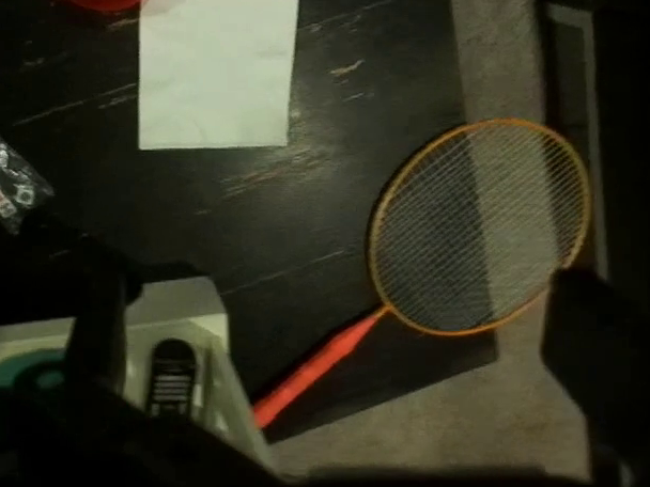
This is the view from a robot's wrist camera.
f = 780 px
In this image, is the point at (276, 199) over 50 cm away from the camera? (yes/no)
yes
